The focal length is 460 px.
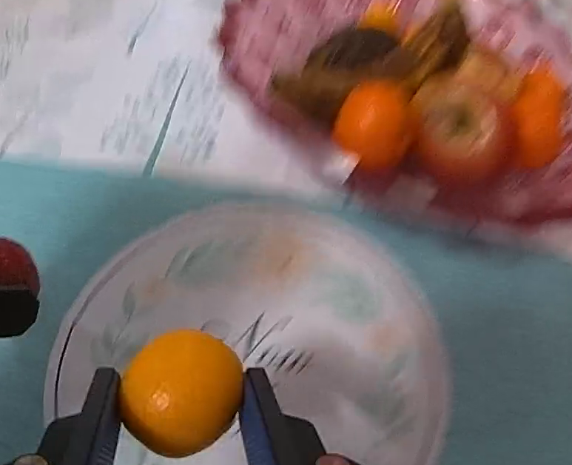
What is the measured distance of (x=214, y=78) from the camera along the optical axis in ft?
1.102

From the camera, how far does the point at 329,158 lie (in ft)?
0.652

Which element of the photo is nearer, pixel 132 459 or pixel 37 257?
pixel 132 459

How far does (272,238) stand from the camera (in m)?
0.256

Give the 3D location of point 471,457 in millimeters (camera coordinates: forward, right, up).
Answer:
(193, 99, -107)

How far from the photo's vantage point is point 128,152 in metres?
0.291

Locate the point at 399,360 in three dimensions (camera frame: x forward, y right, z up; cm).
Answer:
(22.0, 6.0, -6.3)

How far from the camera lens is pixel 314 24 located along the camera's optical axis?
32.4cm

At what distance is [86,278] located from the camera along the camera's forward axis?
23.7 centimetres

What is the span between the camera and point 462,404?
0.682ft

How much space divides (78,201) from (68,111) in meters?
0.098

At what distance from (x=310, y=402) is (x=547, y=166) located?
198 mm

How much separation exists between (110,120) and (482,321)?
28.3 cm

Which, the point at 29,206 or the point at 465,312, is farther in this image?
the point at 29,206

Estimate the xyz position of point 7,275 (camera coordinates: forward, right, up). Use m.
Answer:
(0.135, -0.096, -0.014)

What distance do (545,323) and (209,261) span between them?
20.3 centimetres

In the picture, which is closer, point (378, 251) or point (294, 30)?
point (378, 251)

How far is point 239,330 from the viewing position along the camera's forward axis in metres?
0.226

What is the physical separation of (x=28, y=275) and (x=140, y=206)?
128 mm

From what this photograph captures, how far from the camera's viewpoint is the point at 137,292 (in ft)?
0.769

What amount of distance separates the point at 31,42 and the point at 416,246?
0.406 meters

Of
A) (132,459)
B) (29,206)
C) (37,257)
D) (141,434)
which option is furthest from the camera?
(29,206)

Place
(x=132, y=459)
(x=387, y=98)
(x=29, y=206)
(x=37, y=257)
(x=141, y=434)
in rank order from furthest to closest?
(x=29, y=206) → (x=37, y=257) → (x=387, y=98) → (x=132, y=459) → (x=141, y=434)
